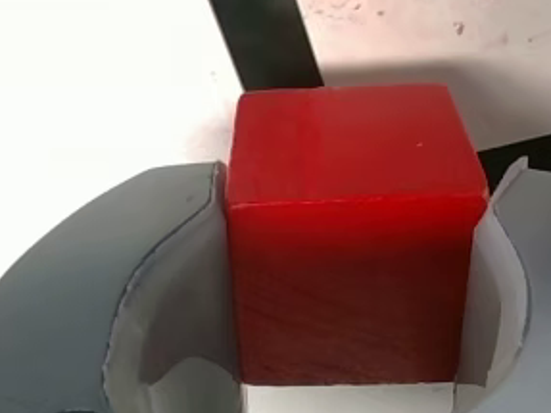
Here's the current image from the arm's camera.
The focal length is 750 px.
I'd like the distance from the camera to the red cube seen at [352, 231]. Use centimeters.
11.4 cm.
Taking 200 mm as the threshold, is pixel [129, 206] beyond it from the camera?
No.
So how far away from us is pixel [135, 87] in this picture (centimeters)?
17.7 cm.
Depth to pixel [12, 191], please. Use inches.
7.7 in.
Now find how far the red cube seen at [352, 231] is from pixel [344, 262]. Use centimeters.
0.6 cm.
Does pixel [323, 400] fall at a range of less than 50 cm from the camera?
Yes.
